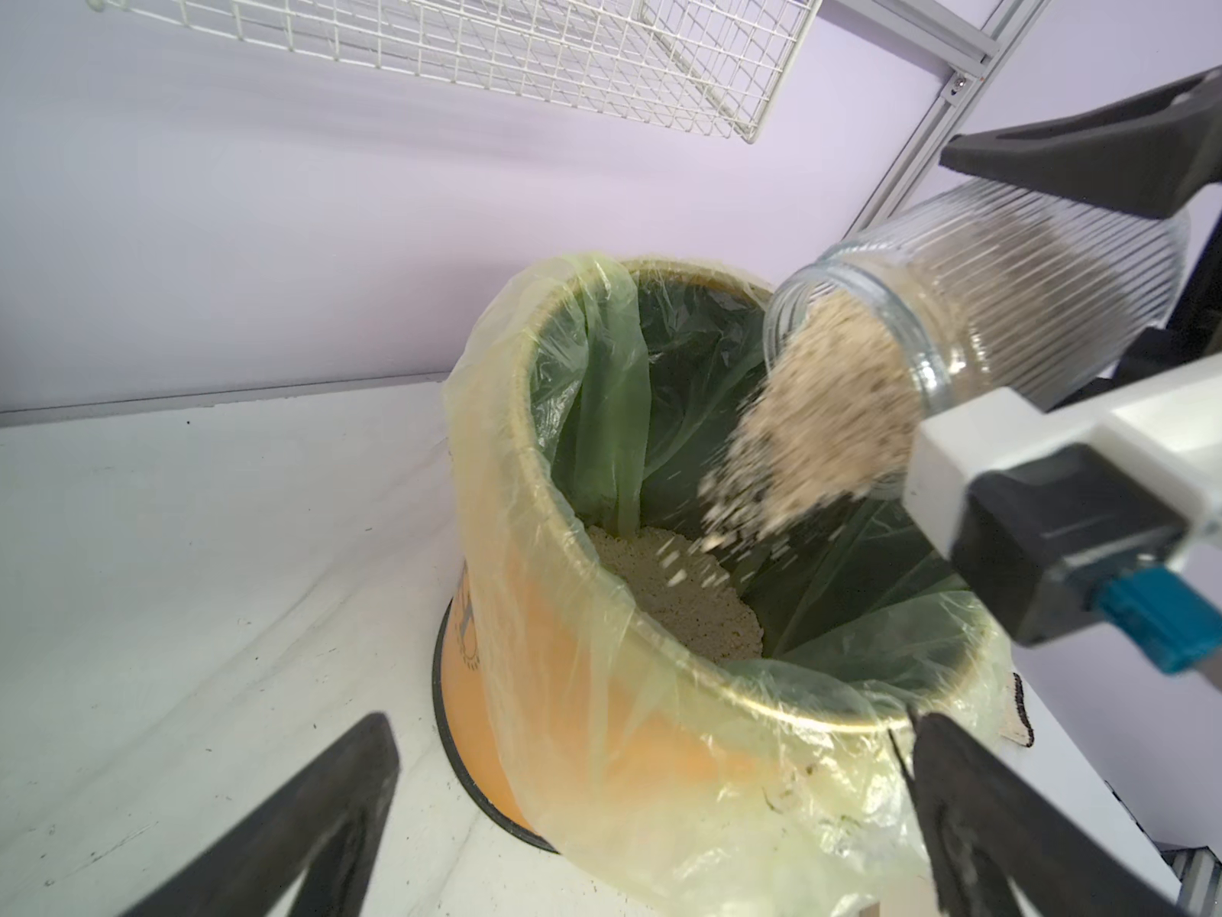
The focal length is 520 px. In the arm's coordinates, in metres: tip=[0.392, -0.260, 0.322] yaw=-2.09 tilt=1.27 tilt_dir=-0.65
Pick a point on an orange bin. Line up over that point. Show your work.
Orange bin: at (497, 636)
Spot straight below the gripper: (464, 909)
Error right in the image ≈ -0.029 m (measured in the arm's xy plane; from this camera angle, the point appears right of the landing spot)
Error up in the image ≈ 0.047 m
Image right, in the arm's axes = (cos(yaw), sin(yaw)) = (cos(-2.09), sin(-2.09)) = (-0.496, -0.868)
Image up, in the arm's axes = (-sin(yaw), cos(yaw)) = (0.868, -0.496)
Move = error right × image right + error up × image up = -0.029 × (-0.496, -0.868) + 0.047 × (0.868, -0.496) = (0.055, 0.002) m
Goal = tip + move = (0.392, -0.260) + (0.055, 0.002) = (0.447, -0.258) m
Distance to move = √(0.055² + 0.002²) = 0.055 m
Lined up before the move (within 0.02 m)? 0.055 ≥ 0.02, so no
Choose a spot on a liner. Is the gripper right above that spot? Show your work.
Liner: at (615, 414)
Spot straight below the gripper: (464, 909)
Error right in the image ≈ 0.011 m
Error up in the image ≈ 0.196 m
Image right, in the arm's axes = (cos(yaw), sin(yaw)) = (cos(-2.09), sin(-2.09)) = (-0.496, -0.868)
Image up, in the arm's axes = (-sin(yaw), cos(yaw)) = (0.868, -0.496)
Move = error right × image right + error up × image up = 0.011 × (-0.496, -0.868) + 0.196 × (0.868, -0.496) = (0.165, -0.107) m
Goal = tip + move = (0.392, -0.260) + (0.165, -0.107) = (0.557, -0.367) m
Distance to move = √(0.165² + (-0.107)²) = 0.197 m
Lined up (within 0.02 m)? 0.197 ≥ 0.02, so no
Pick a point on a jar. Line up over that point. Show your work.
Jar: at (1055, 277)
Spot straight below the gripper: (464, 909)
Error right in the image ≈ 0.086 m
Error up in the image ≈ 0.100 m
Image right, in the arm's axes = (cos(yaw), sin(yaw)) = (cos(-2.09), sin(-2.09)) = (-0.496, -0.868)
Image up, in the arm's axes = (-sin(yaw), cos(yaw)) = (0.868, -0.496)
Move = error right × image right + error up × image up = 0.086 × (-0.496, -0.868) + 0.100 × (0.868, -0.496) = (0.044, -0.124) m
Goal = tip + move = (0.392, -0.260) + (0.044, -0.124) = (0.436, -0.384) m
Distance to move = √(0.044² + (-0.124)²) = 0.132 m
Lined up before the move (within 0.02 m)? 0.132 ≥ 0.02, so no
